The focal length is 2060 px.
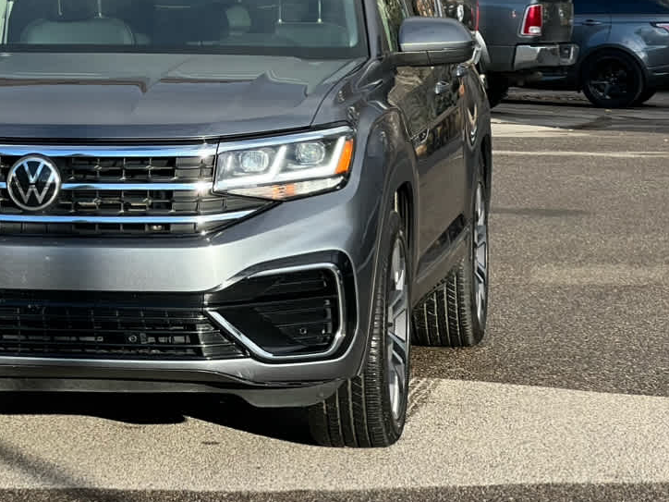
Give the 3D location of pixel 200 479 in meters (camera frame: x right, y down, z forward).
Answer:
(-0.39, 0.67, 6.08)

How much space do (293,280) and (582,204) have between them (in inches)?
333

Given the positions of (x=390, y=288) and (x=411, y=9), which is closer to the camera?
(x=390, y=288)

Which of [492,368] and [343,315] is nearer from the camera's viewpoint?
[343,315]

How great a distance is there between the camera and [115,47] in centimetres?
691

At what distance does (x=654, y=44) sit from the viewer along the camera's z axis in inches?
1051

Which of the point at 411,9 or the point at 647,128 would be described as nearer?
the point at 411,9

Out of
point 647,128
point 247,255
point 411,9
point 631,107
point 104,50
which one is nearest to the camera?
point 247,255

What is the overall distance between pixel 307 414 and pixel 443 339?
2.09 meters

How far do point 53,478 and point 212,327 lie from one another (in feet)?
2.41

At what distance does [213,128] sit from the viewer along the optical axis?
5.80 m

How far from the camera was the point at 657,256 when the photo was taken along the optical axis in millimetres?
11385

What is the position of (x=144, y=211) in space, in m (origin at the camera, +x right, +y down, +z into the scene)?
(-0.53, -0.11, 5.74)

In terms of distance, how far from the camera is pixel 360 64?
6.71 m

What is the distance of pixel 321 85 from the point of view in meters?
6.25

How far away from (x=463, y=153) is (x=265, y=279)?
241 cm

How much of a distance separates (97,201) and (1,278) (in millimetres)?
346

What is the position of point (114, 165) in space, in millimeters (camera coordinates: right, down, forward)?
(-619, -238, 5752)

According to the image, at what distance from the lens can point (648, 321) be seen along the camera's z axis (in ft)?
30.1

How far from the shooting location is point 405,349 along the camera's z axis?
6.60m

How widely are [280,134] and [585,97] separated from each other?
23108 mm

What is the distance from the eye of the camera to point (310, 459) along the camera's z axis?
20.9 feet

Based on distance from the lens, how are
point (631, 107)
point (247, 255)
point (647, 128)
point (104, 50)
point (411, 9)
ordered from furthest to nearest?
point (631, 107)
point (647, 128)
point (411, 9)
point (104, 50)
point (247, 255)
